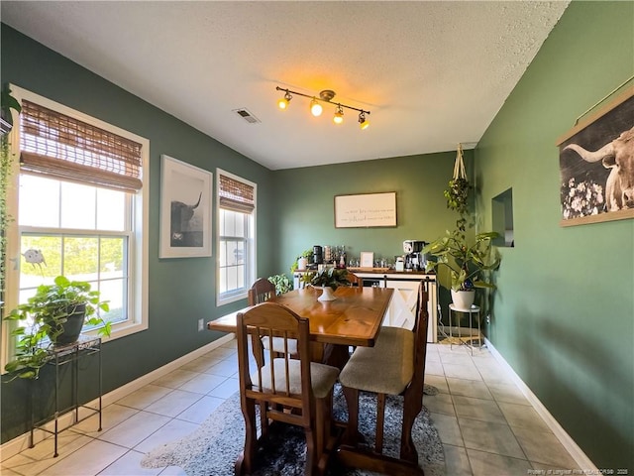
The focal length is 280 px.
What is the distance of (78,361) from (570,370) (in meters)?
3.26

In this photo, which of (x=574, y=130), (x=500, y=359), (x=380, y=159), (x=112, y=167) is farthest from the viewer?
(x=380, y=159)

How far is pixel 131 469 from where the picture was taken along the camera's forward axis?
154 centimetres

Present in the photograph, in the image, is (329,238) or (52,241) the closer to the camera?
(52,241)

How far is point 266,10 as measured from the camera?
61.9 inches

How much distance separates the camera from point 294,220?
4.80m

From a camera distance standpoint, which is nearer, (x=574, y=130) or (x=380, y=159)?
(x=574, y=130)

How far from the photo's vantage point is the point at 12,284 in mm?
1681

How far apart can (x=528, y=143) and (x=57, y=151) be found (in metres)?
3.45

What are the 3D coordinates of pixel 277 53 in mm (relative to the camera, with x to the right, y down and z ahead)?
(-270, -1273, 1917)

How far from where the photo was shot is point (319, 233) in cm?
465

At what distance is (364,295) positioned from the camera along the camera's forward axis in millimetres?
2430

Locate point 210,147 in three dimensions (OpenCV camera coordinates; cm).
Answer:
(-131, -111, 341)

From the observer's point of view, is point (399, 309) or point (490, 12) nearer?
point (490, 12)

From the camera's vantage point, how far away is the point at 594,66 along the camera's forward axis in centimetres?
140

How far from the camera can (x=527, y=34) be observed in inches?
70.6

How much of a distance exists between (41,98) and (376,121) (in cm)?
276

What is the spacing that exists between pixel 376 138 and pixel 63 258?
10.8ft

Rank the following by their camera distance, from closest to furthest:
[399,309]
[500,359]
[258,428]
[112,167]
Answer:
[258,428]
[112,167]
[500,359]
[399,309]

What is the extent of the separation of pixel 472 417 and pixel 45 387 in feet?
9.58

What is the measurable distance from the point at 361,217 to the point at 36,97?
12.0 feet

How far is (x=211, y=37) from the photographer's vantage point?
1.78 meters

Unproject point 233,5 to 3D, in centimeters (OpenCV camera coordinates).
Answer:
(-46, -129, 154)
